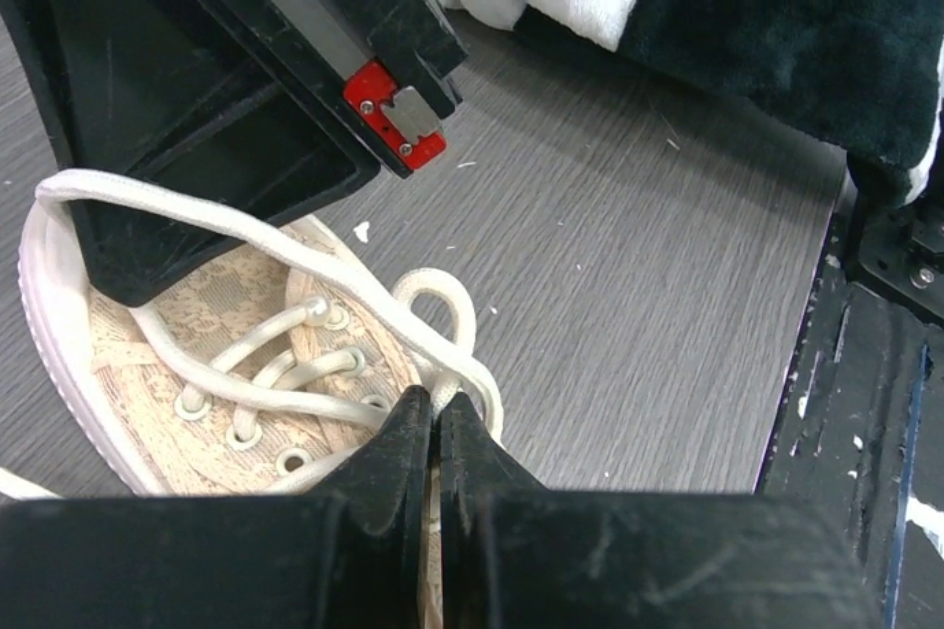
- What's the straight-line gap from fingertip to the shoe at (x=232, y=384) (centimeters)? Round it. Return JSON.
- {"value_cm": 5}
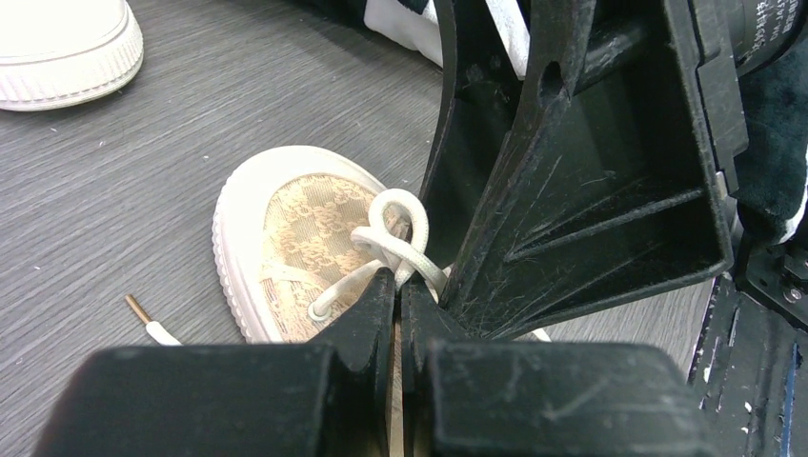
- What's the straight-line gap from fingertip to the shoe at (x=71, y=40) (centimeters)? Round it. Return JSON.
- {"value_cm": 21}
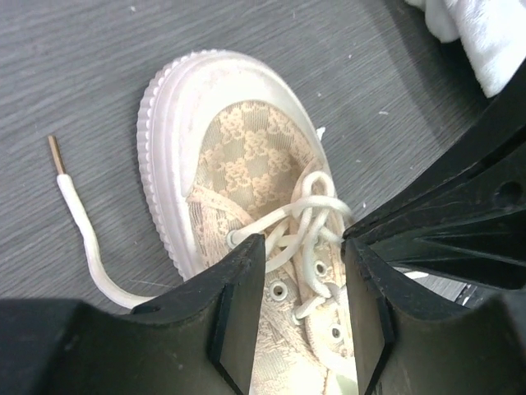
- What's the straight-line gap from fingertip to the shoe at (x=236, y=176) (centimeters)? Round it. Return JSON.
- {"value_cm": 5}
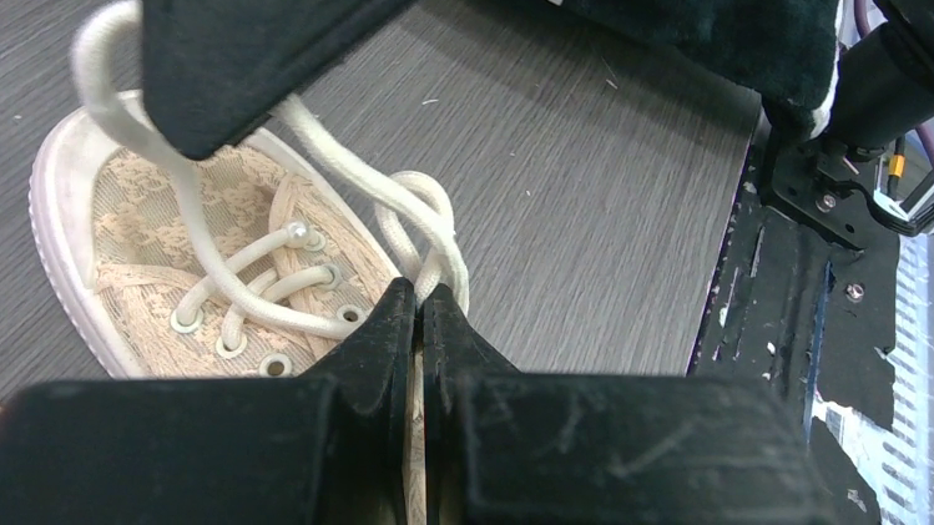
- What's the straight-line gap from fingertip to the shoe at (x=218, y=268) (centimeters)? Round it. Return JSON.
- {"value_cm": 6}
